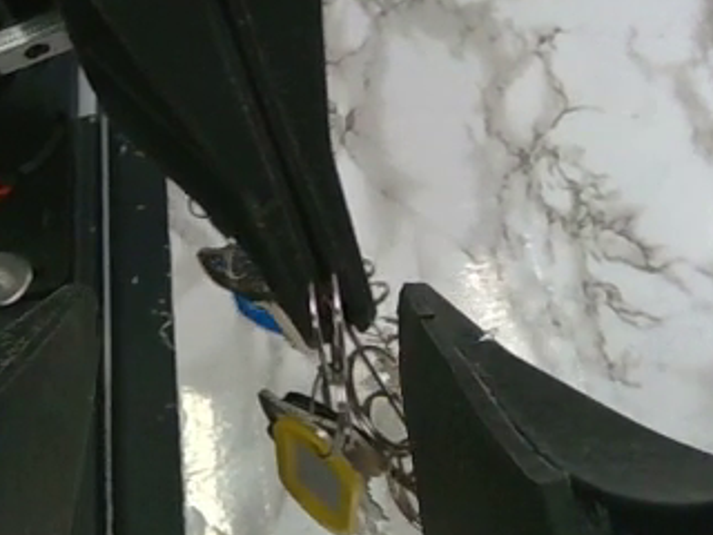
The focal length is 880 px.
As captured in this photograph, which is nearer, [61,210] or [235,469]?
[235,469]

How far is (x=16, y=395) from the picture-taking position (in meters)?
0.103

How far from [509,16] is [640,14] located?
69mm

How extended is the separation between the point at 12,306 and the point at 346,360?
306mm

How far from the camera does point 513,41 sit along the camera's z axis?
47.4cm

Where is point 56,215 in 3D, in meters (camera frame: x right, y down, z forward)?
(-0.158, -0.027, 0.448)

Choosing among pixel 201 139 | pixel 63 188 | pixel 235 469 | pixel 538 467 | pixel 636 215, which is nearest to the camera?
pixel 538 467

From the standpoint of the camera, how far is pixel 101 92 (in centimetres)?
18.5

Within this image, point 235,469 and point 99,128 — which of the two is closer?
point 235,469

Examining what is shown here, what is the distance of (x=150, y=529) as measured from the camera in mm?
383

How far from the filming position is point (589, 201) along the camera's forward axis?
1.401ft

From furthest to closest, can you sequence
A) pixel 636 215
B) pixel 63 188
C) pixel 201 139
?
pixel 63 188, pixel 636 215, pixel 201 139

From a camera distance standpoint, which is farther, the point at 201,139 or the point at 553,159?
the point at 553,159

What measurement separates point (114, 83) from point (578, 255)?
284mm

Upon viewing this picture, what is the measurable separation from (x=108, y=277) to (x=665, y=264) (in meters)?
0.268

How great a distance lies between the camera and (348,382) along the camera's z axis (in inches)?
6.91

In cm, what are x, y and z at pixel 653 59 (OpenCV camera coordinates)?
(15.4, -10.8, 45.9)

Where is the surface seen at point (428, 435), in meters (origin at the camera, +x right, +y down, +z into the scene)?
(0.010, 0.023, 0.124)

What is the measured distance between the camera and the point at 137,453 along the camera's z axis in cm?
39.9

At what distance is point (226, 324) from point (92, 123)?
0.152 meters

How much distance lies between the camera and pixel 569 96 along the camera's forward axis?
0.454m

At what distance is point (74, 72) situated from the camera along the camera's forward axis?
0.489 metres
